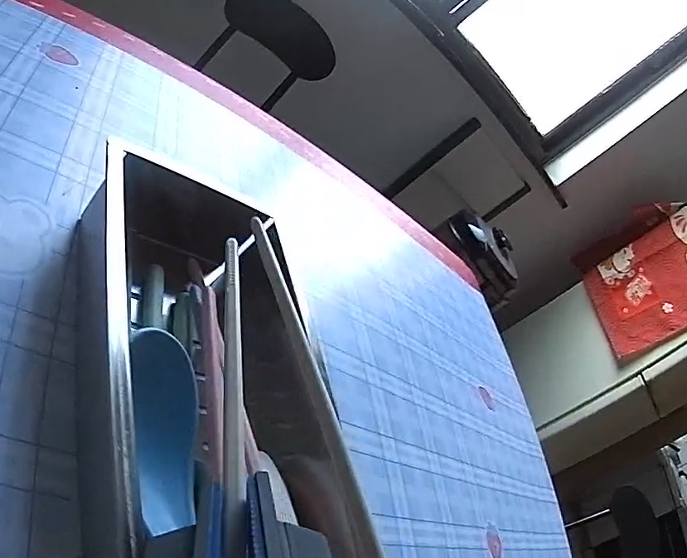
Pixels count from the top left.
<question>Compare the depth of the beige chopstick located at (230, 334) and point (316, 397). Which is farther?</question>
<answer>Point (316, 397).</answer>
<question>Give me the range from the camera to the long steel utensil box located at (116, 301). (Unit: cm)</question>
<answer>14 centimetres.</answer>
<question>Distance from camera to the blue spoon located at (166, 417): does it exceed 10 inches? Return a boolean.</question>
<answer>False</answer>
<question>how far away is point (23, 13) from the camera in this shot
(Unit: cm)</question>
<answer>27 centimetres.</answer>
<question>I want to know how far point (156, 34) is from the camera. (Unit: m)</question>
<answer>0.98 metres.</answer>
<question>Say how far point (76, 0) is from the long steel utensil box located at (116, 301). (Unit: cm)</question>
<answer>105 centimetres.</answer>
